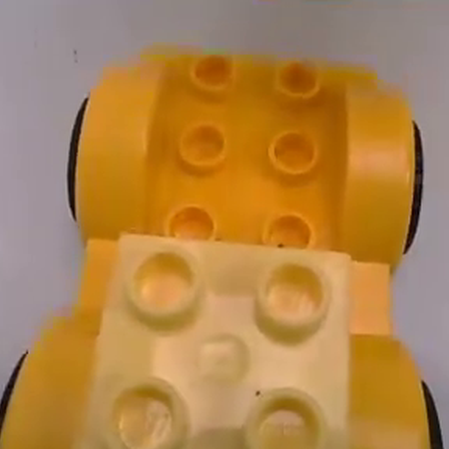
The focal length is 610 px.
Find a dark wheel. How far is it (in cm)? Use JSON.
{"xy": [8, 392], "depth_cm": 8.3}
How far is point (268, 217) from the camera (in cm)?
10.3
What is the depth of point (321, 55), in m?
0.150
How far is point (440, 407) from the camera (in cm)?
11.1
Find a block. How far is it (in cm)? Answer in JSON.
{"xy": [215, 426], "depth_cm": 7.1}
